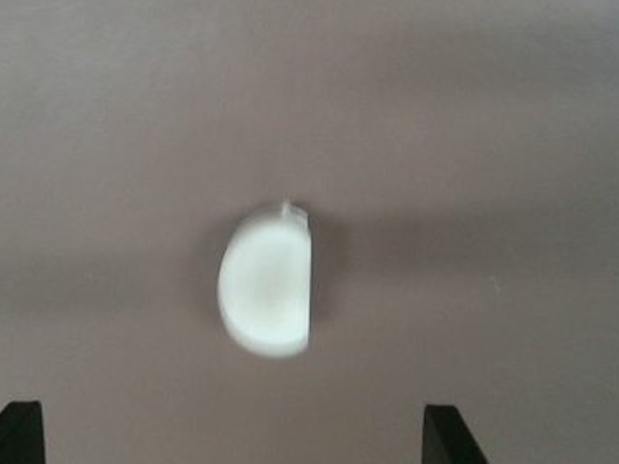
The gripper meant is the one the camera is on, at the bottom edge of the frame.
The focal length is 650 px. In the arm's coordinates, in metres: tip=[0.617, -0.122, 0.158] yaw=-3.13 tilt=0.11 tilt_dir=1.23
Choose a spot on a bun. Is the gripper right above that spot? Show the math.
Bun: pixel (265, 285)
Where the gripper would land: (262, 274)
Error right in the picture: about 0.002 m
Error up in the picture: about -0.005 m
Picture right, in the arm's axes = (cos(yaw), sin(yaw)) = (cos(-3.13), sin(-3.13)) = (-1.000, -0.012)
Picture up, in the arm's axes = (-sin(yaw), cos(yaw)) = (0.012, -1.000)
Move = error right * picture right + error up * picture up = 0.002 * (-1.000, -0.012) + (-0.005) * (0.012, -1.000) = (-0.002, 0.005) m
Goal = tip + move = (0.617, -0.122) + (-0.002, 0.005) = (0.615, -0.117) m
Distance to move = sqrt((-0.002)^2 + 0.005^2) = 0.005 m
Lined up (within 0.02 m)? 0.005 < 0.02, so yes
